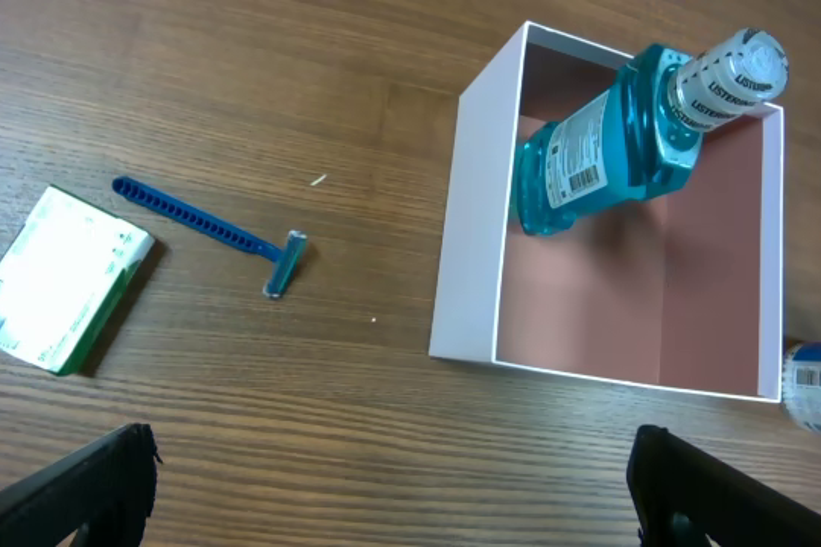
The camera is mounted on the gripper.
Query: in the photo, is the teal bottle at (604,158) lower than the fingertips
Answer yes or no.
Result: No.
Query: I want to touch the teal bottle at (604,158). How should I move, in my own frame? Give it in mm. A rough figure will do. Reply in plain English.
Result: To get to the teal bottle at (604,158): 113 millimetres right, 12 millimetres up and 193 millimetres forward.
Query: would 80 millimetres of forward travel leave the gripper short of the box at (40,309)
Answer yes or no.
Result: yes
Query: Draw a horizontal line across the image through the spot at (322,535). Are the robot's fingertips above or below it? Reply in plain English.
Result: In the image, the robot's fingertips are above the spot at (322,535).
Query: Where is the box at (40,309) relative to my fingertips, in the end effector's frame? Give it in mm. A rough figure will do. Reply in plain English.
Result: The fingertips will meet the box at (40,309) after a gripper-frame move of 181 millimetres left, 54 millimetres down and 147 millimetres forward.
